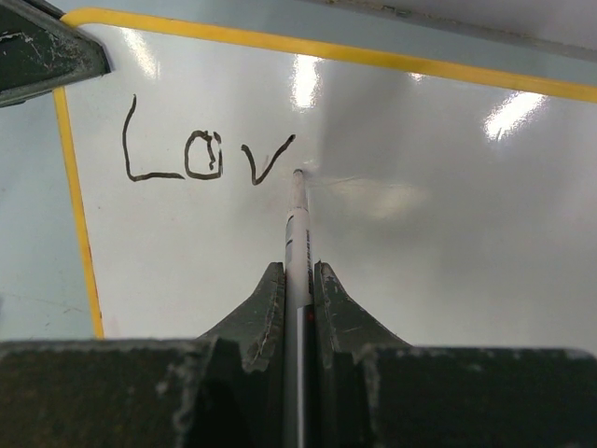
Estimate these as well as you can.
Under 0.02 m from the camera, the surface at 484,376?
No.

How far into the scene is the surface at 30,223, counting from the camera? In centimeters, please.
38.6 cm.

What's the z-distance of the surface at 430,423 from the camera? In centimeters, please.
3.0 cm.

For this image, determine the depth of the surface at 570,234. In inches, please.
7.3 in.

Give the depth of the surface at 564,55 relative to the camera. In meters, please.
0.444 m.

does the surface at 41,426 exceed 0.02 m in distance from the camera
Yes.

